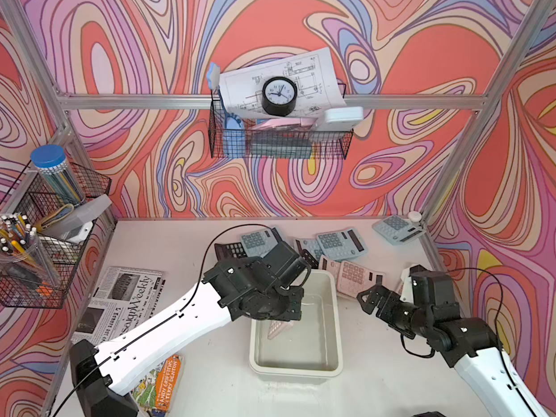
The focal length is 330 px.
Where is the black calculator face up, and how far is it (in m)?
(228, 251), 1.099 m
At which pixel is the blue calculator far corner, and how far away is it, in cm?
(396, 229), 116.7 cm
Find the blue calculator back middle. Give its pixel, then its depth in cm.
(343, 245), 111.0 cm
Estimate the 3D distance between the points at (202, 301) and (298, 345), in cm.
53.0
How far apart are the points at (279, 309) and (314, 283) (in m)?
0.337
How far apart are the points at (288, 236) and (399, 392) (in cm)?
59.0
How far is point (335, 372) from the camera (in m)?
0.729
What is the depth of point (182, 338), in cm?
43.8
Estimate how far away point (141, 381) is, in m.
0.802
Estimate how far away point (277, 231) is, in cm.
114.9
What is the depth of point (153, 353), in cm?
42.4
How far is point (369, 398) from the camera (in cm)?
83.0
